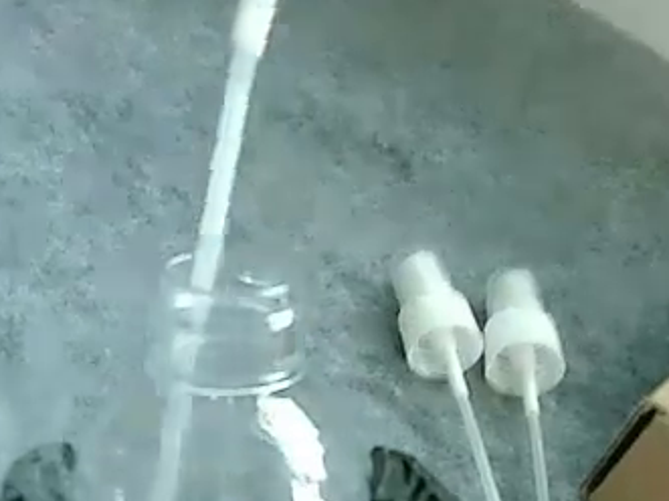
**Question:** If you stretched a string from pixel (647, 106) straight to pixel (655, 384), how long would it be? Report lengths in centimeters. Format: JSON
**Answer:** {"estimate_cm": 18}

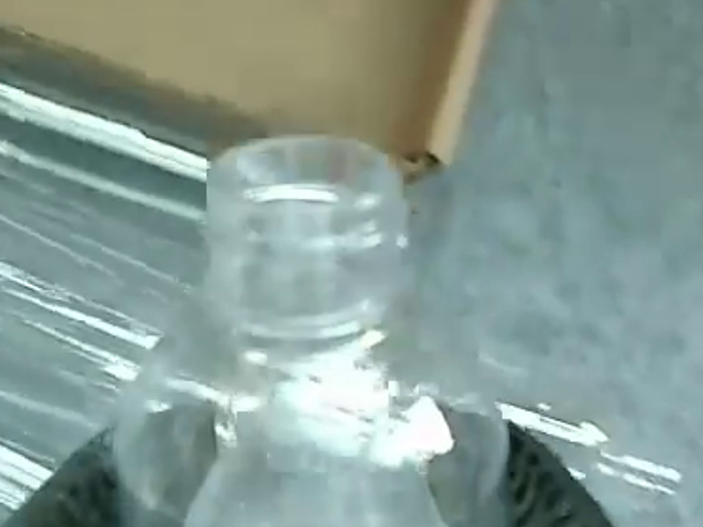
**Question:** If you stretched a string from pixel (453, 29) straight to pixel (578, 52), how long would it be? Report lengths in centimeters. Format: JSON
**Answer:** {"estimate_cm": 5}

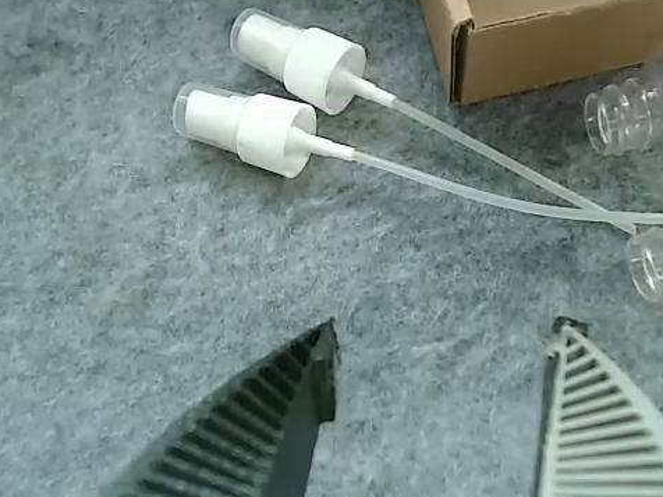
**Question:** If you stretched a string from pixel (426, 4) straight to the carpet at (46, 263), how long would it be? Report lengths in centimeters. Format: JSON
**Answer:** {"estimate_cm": 15}

